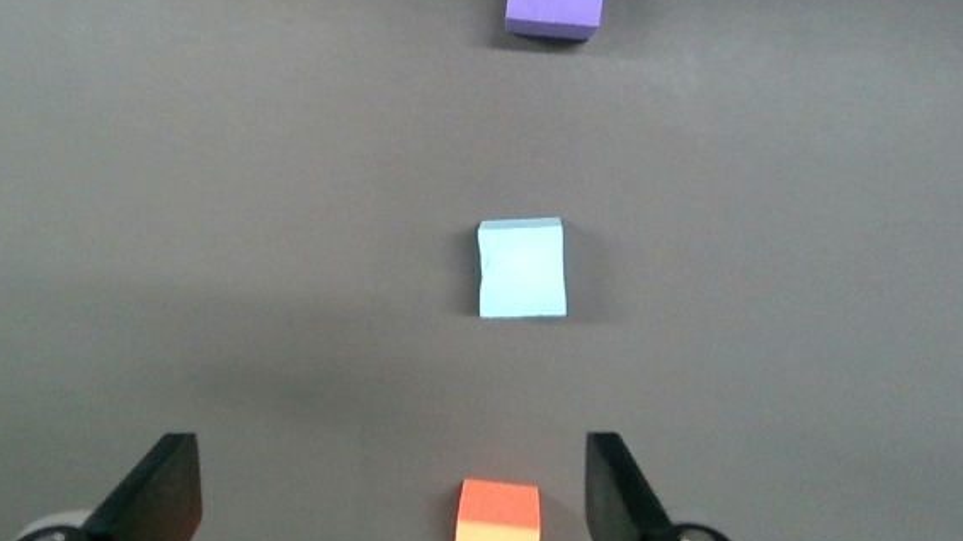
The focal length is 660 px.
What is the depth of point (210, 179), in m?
0.54
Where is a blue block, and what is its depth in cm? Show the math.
Position in the image: (523, 284)
Edge pixels: (521, 220), (523, 317)
Apparent size = sqrt((523 - 521)**2 + (317 - 220)**2) = 97 px
True size ~ 7.0 cm
Depth = focal length * true size / apparent size = 660 * 7.0 / 97 = 47.6 cm
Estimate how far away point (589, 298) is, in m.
0.51
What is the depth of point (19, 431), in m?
0.59
